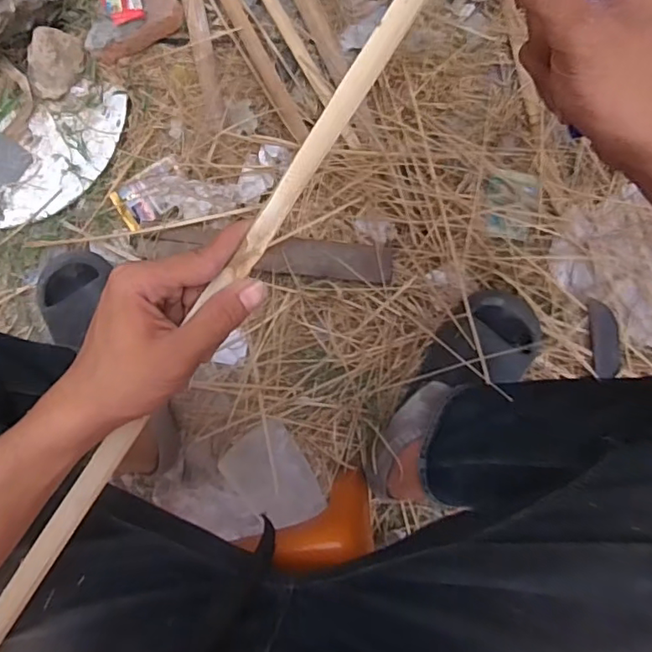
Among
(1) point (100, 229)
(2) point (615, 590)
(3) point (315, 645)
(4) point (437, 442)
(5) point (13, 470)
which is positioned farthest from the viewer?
(1) point (100, 229)

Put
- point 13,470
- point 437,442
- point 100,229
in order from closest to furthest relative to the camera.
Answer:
1. point 13,470
2. point 437,442
3. point 100,229

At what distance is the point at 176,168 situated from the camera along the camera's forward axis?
30.01 inches

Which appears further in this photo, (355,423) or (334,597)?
(355,423)

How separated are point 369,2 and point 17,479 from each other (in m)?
0.74

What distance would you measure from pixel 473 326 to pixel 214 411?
373mm

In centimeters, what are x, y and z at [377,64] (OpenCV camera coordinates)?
(2.8, -15.0, 30.2)

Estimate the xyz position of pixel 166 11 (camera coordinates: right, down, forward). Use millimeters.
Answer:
(-221, -436, 694)

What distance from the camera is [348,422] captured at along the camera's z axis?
0.79 m

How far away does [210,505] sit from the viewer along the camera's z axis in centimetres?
75.8

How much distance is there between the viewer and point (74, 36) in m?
0.70

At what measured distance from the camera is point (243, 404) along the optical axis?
768 millimetres

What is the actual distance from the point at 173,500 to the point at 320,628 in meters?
0.35

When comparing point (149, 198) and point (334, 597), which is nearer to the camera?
point (334, 597)

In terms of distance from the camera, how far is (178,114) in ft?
2.45

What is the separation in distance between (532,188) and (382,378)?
333 mm

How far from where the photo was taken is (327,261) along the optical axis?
747 millimetres

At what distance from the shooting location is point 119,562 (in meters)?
0.45

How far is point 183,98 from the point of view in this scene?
2.450 ft

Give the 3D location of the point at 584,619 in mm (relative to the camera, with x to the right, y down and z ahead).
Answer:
(165, 188, 407)

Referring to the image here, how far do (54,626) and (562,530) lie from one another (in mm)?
372

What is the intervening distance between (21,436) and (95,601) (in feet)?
0.65
